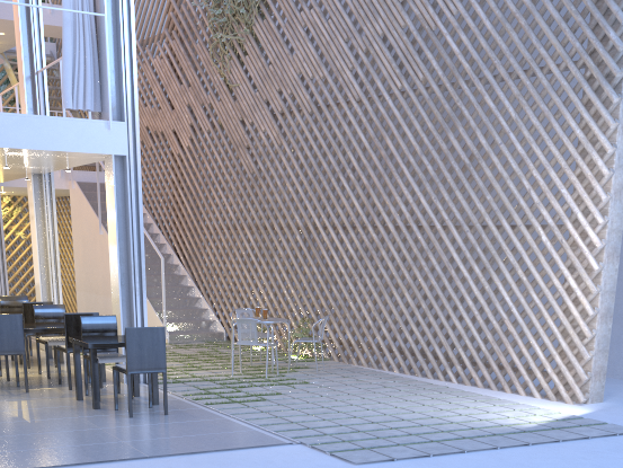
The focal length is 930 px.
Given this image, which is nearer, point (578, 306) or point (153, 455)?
point (153, 455)

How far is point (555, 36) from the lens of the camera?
532cm

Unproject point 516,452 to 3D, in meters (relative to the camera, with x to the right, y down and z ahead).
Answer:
(0.84, 0.86, 3.74)

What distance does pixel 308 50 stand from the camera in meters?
7.09

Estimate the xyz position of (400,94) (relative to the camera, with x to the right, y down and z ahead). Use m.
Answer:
(0.55, -0.79, 6.28)

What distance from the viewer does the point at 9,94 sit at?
36.3 feet

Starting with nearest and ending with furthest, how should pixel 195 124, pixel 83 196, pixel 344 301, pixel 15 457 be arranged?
pixel 15 457 → pixel 344 301 → pixel 195 124 → pixel 83 196

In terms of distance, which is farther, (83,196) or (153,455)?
(83,196)

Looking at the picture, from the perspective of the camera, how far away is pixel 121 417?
14.3ft

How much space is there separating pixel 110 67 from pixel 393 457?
9.55 feet

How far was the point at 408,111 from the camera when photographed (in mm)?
6204

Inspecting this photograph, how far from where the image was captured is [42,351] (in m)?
7.03

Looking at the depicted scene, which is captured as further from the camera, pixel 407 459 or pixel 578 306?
pixel 578 306

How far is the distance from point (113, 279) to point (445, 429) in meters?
2.27

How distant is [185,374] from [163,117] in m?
3.51

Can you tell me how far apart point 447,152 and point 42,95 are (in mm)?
2957

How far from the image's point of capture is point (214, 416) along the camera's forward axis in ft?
14.5

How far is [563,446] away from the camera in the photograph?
389 centimetres

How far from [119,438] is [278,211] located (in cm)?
369

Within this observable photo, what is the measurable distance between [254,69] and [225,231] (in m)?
1.21

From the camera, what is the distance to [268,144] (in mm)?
7489

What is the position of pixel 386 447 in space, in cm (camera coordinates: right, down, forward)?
(31, 85, 380)

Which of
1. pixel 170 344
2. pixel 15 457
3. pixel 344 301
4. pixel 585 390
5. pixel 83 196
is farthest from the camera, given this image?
pixel 83 196
